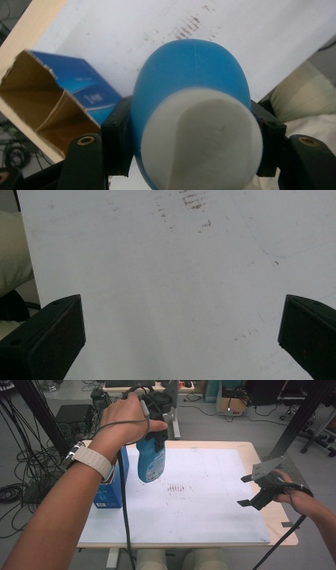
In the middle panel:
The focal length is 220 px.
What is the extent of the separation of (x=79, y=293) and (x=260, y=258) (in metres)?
0.248

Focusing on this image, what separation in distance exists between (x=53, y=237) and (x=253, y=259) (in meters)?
0.272

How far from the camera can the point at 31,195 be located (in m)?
0.295

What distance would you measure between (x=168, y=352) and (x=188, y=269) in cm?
11.0

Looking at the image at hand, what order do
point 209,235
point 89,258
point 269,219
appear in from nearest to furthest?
1. point 89,258
2. point 209,235
3. point 269,219

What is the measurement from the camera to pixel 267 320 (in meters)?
0.277

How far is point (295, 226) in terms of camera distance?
1.124 ft

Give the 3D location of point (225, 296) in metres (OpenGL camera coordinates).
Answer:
(0.074, -0.015, -0.282)

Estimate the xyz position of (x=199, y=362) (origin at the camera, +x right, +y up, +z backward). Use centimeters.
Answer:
(3.6, -8.9, -24.6)

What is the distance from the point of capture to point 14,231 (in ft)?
1.326

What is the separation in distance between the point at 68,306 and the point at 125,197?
10.75 inches

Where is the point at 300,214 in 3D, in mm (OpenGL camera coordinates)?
(213, 114, -353)

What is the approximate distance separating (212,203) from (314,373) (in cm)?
30.1

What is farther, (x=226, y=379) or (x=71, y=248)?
(x=71, y=248)

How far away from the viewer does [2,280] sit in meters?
0.401

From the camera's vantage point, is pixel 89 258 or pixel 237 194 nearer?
pixel 89 258

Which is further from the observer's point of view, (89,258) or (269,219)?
(269,219)

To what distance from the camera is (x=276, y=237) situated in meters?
0.329

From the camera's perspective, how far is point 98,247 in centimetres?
28.0

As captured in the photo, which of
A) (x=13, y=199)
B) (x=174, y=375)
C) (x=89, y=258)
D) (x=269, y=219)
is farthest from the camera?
(x=13, y=199)

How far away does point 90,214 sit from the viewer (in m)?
0.297

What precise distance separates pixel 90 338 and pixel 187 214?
0.711 ft

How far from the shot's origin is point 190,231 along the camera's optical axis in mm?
310
